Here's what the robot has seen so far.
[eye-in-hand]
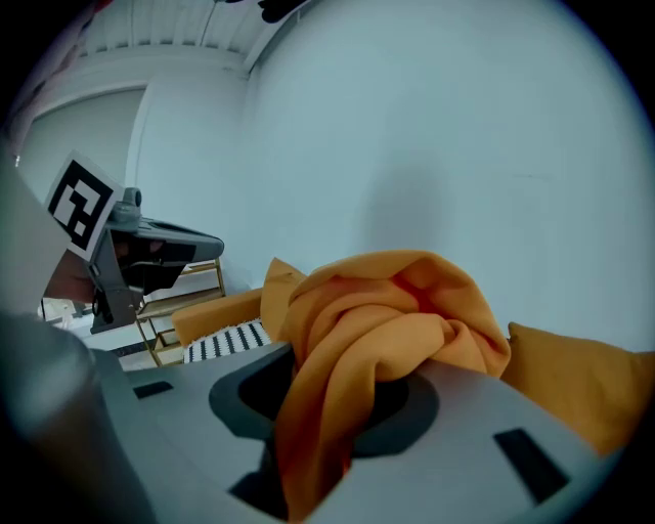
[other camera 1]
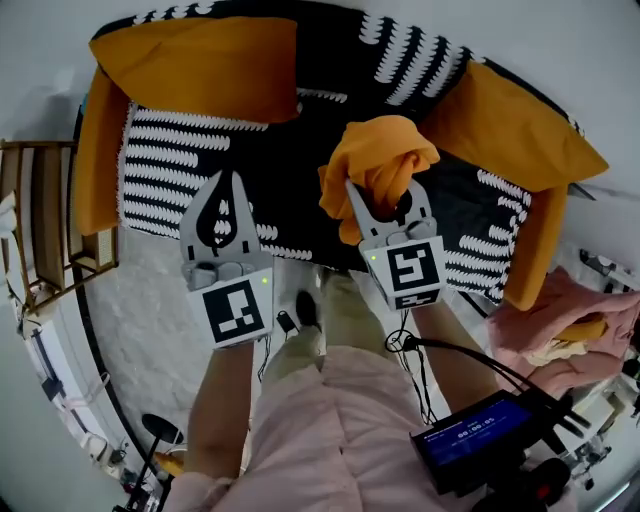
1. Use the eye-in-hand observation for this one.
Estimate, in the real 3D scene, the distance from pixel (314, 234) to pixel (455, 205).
In the real scene, pixel (314, 234) and pixel (455, 205) are separated by 494 mm, point to point.
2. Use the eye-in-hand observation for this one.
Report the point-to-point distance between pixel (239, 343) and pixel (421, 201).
The 3D distance between pixel (239, 343) and pixel (421, 201) comes to 860 mm.
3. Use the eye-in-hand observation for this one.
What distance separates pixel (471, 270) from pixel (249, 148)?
Pixel (471, 270) and pixel (249, 148) are 1485 mm apart.
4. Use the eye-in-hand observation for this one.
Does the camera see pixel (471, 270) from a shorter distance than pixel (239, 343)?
Yes.
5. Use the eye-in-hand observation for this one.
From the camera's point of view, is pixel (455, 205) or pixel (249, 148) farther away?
As for pixel (249, 148) and pixel (455, 205), the farther away is pixel (249, 148).
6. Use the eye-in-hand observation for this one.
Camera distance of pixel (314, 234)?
The depth of pixel (314, 234) is 632 mm.
